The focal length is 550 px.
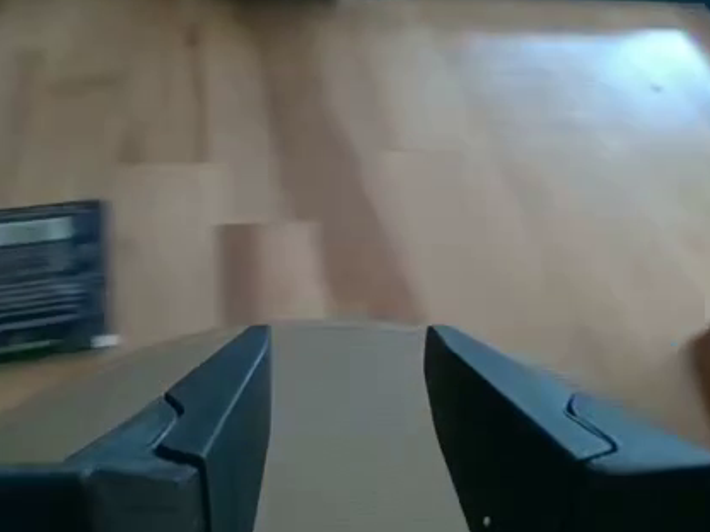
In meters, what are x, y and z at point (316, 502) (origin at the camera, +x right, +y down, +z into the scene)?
(-0.013, 0.078, 0.183)

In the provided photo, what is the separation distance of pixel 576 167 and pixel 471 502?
262 millimetres

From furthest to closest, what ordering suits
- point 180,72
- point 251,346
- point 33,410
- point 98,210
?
point 180,72, point 98,210, point 33,410, point 251,346

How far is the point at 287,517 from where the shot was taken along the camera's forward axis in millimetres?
178

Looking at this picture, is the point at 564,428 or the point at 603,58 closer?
the point at 564,428

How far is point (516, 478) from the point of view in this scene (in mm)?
74

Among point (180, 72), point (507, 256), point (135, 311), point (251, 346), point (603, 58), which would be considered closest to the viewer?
point (251, 346)

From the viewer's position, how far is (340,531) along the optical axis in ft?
0.59

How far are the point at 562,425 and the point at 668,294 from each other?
23.3cm

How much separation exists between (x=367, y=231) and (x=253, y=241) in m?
0.05

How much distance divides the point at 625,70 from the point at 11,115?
379 mm

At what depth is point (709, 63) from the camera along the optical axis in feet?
1.34

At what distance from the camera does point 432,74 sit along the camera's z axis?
0.34m

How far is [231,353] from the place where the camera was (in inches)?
3.48

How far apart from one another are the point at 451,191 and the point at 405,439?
13.2 centimetres

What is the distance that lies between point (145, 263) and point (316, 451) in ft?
0.34

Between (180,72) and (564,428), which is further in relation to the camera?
(180,72)

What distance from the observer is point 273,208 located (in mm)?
255

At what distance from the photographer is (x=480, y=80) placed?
34.8 cm

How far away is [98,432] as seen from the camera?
18.1 centimetres

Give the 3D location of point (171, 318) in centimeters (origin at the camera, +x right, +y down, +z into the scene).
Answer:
(-7.2, 2.0, 21.2)

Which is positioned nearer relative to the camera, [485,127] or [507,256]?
[507,256]

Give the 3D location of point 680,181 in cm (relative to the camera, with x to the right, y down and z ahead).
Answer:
(18.0, -4.7, 32.2)
